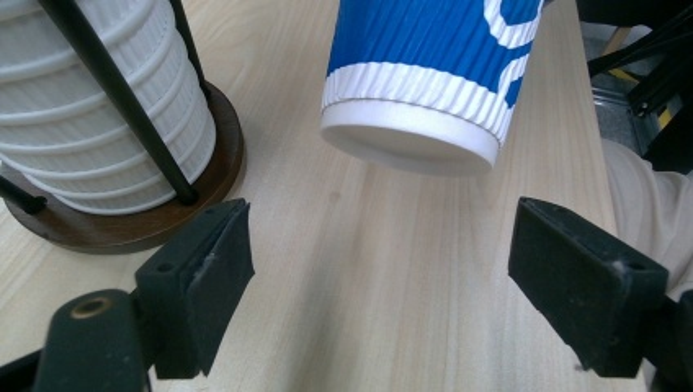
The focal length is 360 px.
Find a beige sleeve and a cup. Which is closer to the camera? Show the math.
Beige sleeve: pixel (651, 193), depth ≈ 26.7 cm
Cup: pixel (429, 56), depth ≈ 8.9 cm
Compare the depths: 8.9 < 26.7
Closer: cup
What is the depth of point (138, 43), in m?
0.11
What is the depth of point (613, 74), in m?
1.29
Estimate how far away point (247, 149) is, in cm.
19.2
